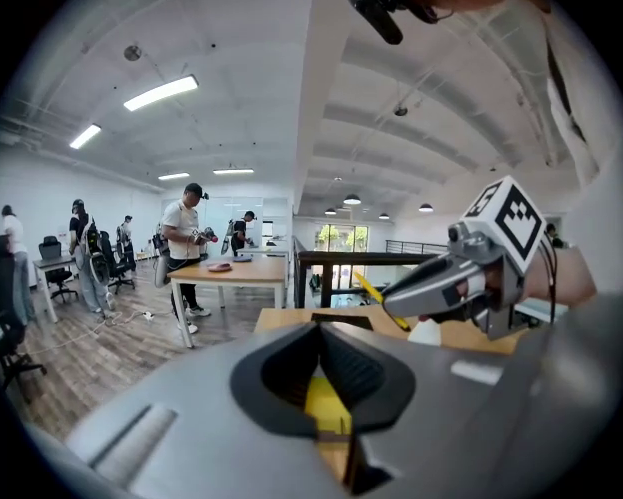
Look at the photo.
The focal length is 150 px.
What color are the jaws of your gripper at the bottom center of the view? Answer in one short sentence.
My gripper's jaws are black.
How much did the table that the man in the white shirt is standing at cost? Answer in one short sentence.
I can't tell what the table cost from a photo.
Is point (x=301, y=305) less than 0.6 meters out from the lens?
no
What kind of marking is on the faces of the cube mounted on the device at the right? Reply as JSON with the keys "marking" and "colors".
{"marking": "square pixel-like fiducial pattern", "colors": ["black", "white"]}
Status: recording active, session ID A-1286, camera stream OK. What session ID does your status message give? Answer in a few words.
Session ID A-1286
